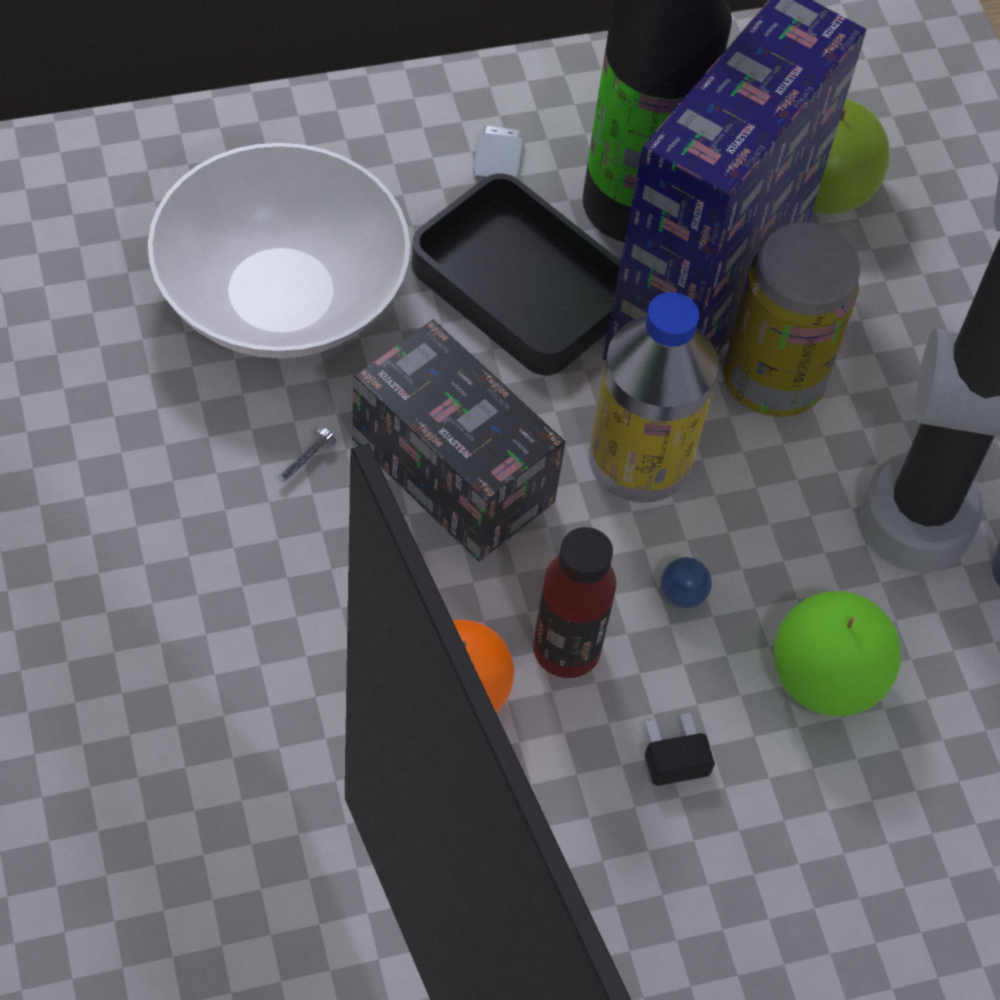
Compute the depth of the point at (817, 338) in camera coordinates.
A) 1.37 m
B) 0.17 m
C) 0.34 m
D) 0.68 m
A)
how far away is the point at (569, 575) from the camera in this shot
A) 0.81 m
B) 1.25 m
B)
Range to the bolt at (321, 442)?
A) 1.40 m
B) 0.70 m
A)
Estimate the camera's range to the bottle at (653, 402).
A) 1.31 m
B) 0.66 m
A)
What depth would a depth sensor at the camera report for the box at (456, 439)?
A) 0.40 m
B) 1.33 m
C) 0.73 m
B)
